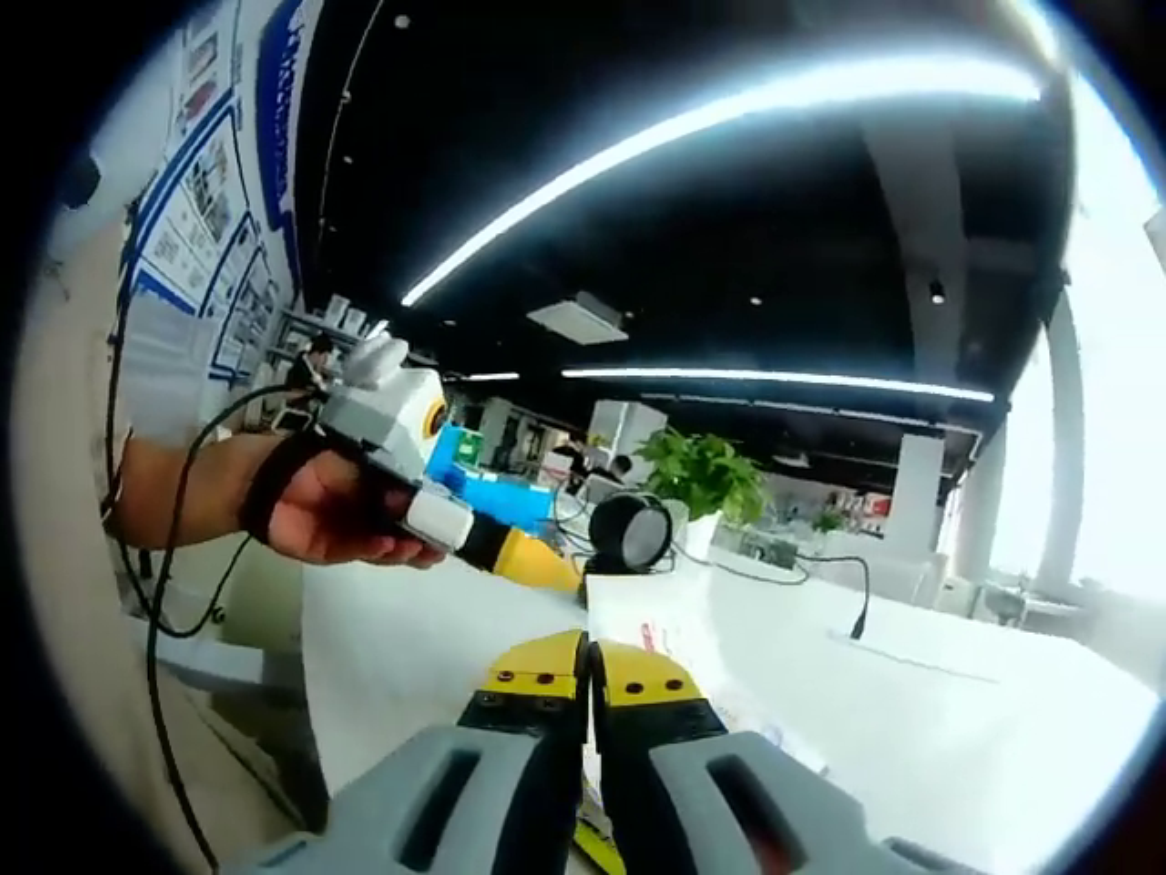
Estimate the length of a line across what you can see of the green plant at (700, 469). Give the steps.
Physical span ≈ 21.4 cm
Edge pixels: (694, 519), (706, 434)
Apparent span = √((706 - 694)² + (519 - 434)²) = 86 px
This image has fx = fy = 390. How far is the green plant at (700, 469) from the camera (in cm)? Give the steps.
Depth = focal length · physical span / apparent span = 390 · 21.4 / 86 = 97.0 cm
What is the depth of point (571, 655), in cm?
9.2
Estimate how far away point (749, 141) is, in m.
1.572
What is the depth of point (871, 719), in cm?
20.3
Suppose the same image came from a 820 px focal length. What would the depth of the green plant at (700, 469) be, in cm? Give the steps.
Depth = focal length · physical span / apparent span = 820 · 21.4 / 86 = 204.0 cm
